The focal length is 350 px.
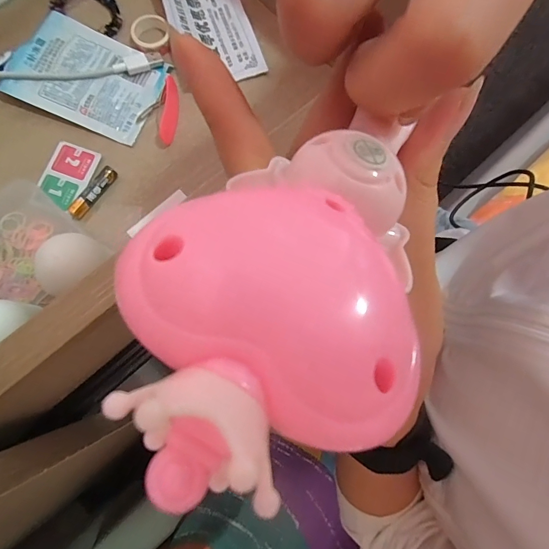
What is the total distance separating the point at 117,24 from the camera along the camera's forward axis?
284 mm

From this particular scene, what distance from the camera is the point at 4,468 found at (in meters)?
0.150

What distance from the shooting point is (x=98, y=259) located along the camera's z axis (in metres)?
0.183

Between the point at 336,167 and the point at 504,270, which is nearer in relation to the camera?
the point at 336,167

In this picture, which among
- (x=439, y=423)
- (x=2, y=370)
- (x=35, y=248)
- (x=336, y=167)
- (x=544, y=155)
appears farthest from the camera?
(x=544, y=155)

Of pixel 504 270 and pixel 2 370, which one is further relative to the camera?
pixel 504 270

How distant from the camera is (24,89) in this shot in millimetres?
259

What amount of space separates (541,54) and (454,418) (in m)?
1.307

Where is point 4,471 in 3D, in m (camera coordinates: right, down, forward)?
(-0.113, 0.083, 0.149)

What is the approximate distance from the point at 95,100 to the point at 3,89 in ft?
0.206

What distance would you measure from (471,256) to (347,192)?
0.735 feet

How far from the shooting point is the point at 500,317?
0.621 feet

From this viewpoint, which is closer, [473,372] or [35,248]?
[473,372]

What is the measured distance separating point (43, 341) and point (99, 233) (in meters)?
0.118

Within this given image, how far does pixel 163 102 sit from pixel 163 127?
2.0 cm

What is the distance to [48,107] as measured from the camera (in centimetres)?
26.1

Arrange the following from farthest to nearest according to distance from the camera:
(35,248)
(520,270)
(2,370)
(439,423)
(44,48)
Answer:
1. (44,48)
2. (35,248)
3. (520,270)
4. (439,423)
5. (2,370)

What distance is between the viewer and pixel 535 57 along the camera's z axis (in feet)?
3.425

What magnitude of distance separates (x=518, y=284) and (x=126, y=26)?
344mm

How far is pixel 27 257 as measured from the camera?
23.7 cm

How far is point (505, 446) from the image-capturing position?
6.40 inches

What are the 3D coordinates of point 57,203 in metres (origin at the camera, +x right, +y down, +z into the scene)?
(-0.154, -0.050, 0.252)

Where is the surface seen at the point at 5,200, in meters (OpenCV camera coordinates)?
(-0.191, -0.052, 0.250)
